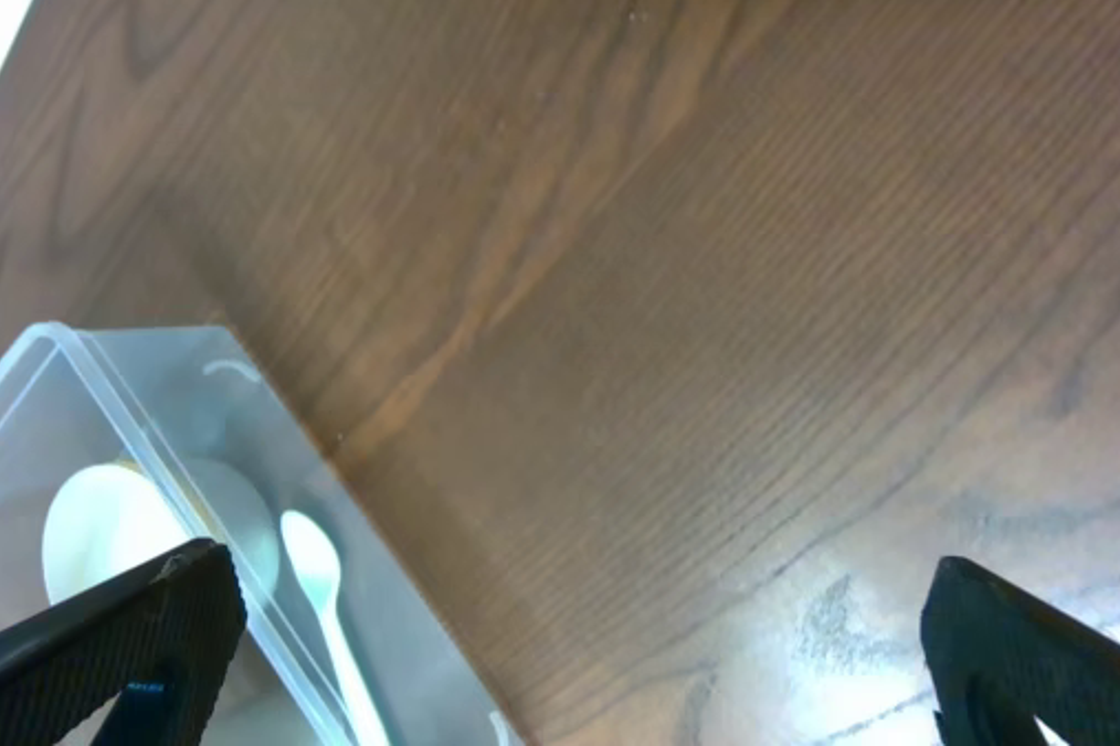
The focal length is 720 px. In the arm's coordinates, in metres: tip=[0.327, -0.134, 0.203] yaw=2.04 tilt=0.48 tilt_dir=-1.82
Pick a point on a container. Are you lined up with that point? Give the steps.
Container: pixel (65, 413)
Going straight down, the gripper lands at: (764, 373)
Gap right in the picture: about -0.338 m
Gap up in the picture: about -0.032 m
Picture right, in the arm's axes = (cos(yaw), sin(yaw)) = (cos(2.04), sin(2.04)) = (-0.452, 0.892)
Picture up, in the arm's axes = (-sin(yaw), cos(yaw)) = (-0.892, -0.452)
Move = gap right * picture right + gap up * picture up = -0.338 * (-0.452, 0.892) + (-0.032) * (-0.892, -0.452) = (0.181, -0.287) m
New position = tip + move = (0.327, -0.134) + (0.181, -0.287) = (0.508, -0.421) m
Distance to move = sqrt(0.181^2 + (-0.287)^2) = 0.339 m
Lined up (within 0.02 m)? 0.339 >= 0.02, so no
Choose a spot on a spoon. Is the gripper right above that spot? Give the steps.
Spoon: pixel (310, 548)
Going straight down, the gripper lands at: (764, 373)
Gap right in the picture: about -0.236 m
Gap up in the picture: about -0.110 m
Picture right, in the arm's axes = (cos(yaw), sin(yaw)) = (cos(2.04), sin(2.04)) = (-0.452, 0.892)
Picture up, in the arm's axes = (-sin(yaw), cos(yaw)) = (-0.892, -0.452)
Move = gap right * picture right + gap up * picture up = -0.236 * (-0.452, 0.892) + (-0.110) * (-0.892, -0.452) = (0.205, -0.161) m
New position = tip + move = (0.327, -0.134) + (0.205, -0.161) = (0.532, -0.295) m
Distance to move = sqrt(0.205^2 + (-0.161)^2) = 0.261 m
Lined up (within 0.02 m)? 0.261 >= 0.02, so no
